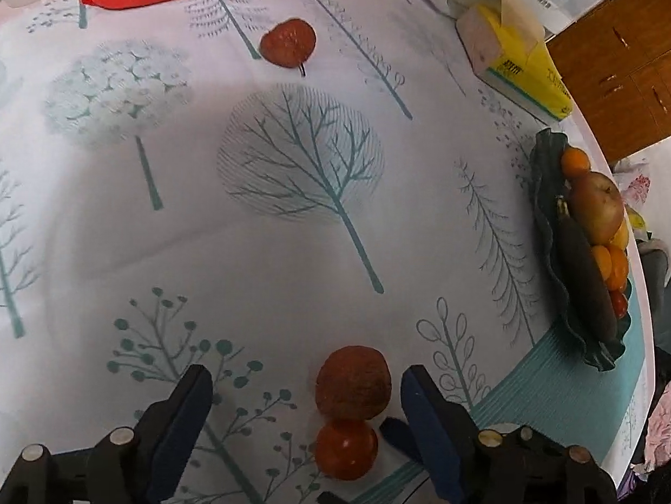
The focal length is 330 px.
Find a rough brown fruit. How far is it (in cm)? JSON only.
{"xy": [354, 383], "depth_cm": 12.3}
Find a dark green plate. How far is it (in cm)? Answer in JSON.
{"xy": [547, 178], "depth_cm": 22.6}
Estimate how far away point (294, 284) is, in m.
0.149
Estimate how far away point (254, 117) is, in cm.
15.8
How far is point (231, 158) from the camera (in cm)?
15.0
